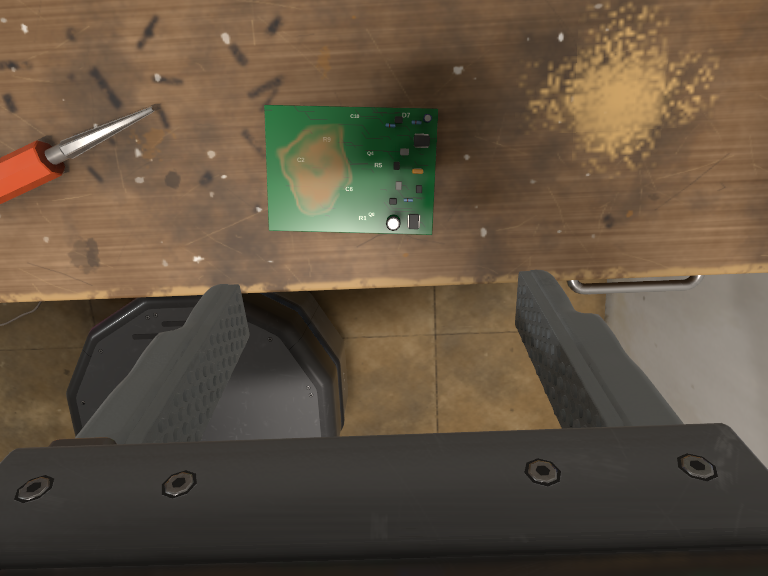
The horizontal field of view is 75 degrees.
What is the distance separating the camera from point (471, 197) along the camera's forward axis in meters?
0.327

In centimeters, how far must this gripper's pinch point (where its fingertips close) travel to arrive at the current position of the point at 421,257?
17.9

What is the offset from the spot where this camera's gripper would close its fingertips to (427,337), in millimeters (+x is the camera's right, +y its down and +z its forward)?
(103, 110, 995)

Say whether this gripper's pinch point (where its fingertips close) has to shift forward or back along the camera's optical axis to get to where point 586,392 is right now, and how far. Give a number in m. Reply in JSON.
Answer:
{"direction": "back", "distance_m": 0.060}

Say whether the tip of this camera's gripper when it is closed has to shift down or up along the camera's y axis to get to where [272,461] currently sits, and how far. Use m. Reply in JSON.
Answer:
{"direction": "down", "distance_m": 0.020}

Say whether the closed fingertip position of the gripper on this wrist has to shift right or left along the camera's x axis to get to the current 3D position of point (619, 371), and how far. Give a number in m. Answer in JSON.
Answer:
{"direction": "right", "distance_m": 0.052}

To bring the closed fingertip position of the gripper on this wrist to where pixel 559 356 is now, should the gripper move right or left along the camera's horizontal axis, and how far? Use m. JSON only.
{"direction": "right", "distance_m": 0.044}

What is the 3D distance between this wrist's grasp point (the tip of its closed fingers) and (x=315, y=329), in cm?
83.8

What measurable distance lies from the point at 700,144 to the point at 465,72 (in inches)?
6.15

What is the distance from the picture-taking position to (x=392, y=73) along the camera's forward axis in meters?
0.309

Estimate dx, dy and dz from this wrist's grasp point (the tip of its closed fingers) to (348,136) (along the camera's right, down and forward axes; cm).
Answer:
(-2.1, -10.2, 15.4)

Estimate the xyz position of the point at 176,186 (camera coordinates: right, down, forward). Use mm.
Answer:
(-138, -67, 330)

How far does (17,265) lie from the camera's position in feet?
1.138

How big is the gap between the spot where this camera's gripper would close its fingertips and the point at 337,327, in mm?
1003

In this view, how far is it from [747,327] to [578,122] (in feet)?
1.739

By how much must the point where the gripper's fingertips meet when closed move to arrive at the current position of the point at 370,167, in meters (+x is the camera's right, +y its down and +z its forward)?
(-0.007, -0.083, 0.158)

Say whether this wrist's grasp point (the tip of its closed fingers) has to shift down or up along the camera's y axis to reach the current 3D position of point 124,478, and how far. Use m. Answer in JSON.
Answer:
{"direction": "down", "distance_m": 0.022}

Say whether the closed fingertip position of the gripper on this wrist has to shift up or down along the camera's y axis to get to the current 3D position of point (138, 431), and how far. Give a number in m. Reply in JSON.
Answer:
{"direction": "down", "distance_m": 0.023}

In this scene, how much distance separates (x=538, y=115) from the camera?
0.313 m

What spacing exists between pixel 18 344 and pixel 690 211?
139.0 cm
